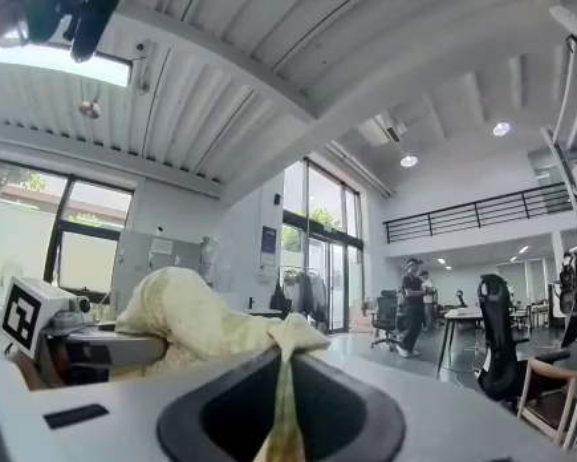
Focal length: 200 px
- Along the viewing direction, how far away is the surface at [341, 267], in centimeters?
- 535.4 centimeters
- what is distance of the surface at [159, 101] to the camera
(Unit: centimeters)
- 150.6 centimeters
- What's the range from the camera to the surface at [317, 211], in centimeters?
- 512.1 centimeters
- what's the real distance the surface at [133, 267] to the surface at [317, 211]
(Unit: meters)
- 4.220 meters
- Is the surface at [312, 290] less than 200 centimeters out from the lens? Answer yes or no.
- no
